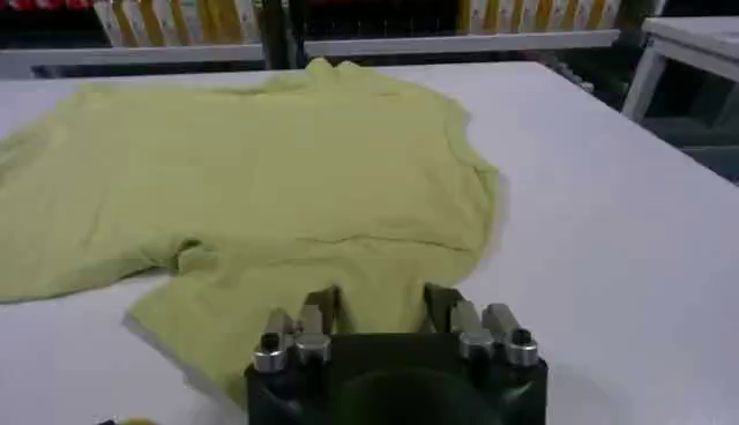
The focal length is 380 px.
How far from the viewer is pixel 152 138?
389mm

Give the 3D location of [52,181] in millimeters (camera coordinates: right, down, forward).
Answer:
(-281, -32, 327)

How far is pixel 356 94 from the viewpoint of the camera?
18.25 inches

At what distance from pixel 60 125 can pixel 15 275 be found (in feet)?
0.825

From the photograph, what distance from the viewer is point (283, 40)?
944 millimetres

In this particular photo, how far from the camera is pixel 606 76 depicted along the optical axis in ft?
3.812

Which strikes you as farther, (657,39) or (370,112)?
(657,39)

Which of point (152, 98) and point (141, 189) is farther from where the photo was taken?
point (152, 98)

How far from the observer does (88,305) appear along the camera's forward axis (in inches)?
8.61

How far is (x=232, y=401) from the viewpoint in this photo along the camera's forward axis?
0.177m

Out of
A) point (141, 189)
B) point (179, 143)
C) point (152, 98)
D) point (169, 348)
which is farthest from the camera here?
point (152, 98)

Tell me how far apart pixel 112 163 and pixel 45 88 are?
12.02 inches

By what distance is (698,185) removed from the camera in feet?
0.973

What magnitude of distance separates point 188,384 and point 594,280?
23.6cm

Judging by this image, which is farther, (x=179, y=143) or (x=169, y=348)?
(x=179, y=143)

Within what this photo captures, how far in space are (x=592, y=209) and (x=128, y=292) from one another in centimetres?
32.3

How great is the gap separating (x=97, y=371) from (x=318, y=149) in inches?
9.44

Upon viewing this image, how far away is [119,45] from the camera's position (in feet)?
3.295

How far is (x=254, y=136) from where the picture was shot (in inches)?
15.14

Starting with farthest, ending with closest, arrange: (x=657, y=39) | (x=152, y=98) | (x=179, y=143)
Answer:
(x=657, y=39), (x=152, y=98), (x=179, y=143)

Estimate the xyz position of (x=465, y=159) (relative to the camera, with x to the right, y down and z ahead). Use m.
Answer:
(0.084, -0.052, 0.338)

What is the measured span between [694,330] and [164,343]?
28.7 centimetres

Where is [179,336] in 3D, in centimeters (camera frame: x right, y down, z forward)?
(-10.3, 6.3, 20.0)
